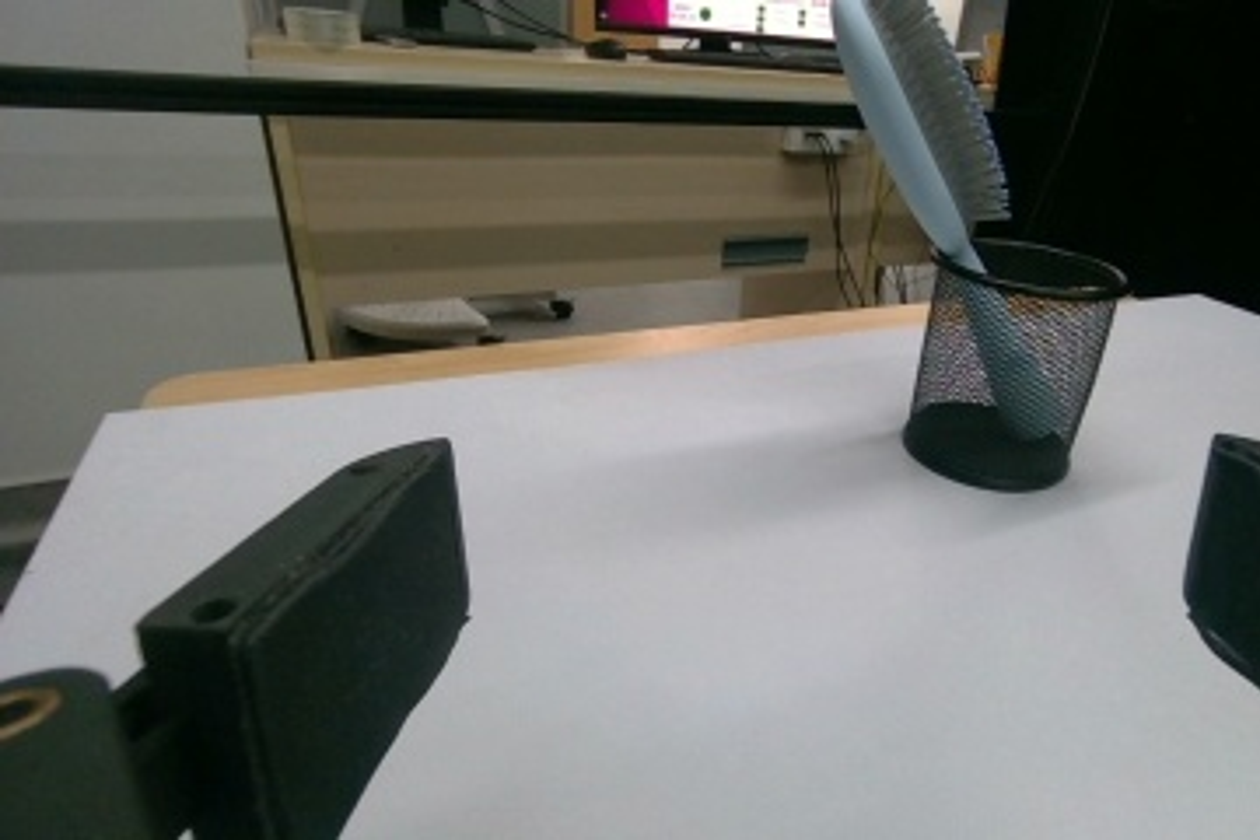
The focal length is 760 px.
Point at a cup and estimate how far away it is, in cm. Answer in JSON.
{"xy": [1023, 316], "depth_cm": 31.9}
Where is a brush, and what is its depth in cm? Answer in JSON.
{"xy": [918, 106], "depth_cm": 29.8}
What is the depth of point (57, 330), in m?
1.150
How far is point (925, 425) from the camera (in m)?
0.369
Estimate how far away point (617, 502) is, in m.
0.324
